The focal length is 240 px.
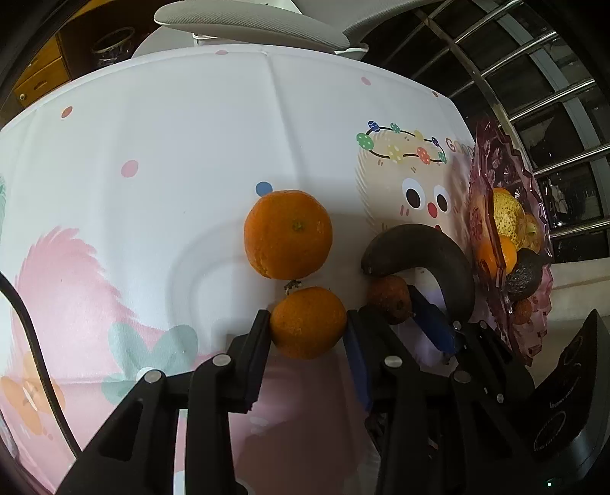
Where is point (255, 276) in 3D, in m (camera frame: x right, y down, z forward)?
(-0.027, 0.010, 0.129)

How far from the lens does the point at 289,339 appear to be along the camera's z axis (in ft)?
0.32

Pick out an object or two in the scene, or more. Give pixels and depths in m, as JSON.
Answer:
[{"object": "dimpled round orange", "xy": [308, 323], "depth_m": 0.098}]

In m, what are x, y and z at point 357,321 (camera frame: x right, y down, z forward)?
(0.025, 0.029, 0.105)

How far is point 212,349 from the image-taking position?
4.54 inches

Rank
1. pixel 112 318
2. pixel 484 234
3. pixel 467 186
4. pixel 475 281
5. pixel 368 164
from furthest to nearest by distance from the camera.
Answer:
pixel 467 186 → pixel 475 281 → pixel 368 164 → pixel 484 234 → pixel 112 318

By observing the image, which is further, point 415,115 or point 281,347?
point 415,115

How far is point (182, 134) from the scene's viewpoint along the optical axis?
0.12 m

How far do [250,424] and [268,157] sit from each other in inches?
6.68

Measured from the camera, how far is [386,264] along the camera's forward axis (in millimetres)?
138

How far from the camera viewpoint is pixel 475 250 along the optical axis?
0.16 meters

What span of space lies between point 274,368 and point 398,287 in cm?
8.9

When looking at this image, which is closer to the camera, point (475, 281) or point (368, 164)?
point (368, 164)

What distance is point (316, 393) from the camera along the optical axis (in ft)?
0.43

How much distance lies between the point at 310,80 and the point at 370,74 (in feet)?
0.30

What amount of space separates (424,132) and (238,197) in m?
0.22

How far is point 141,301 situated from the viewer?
0.343 ft

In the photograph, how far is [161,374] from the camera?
0.217ft
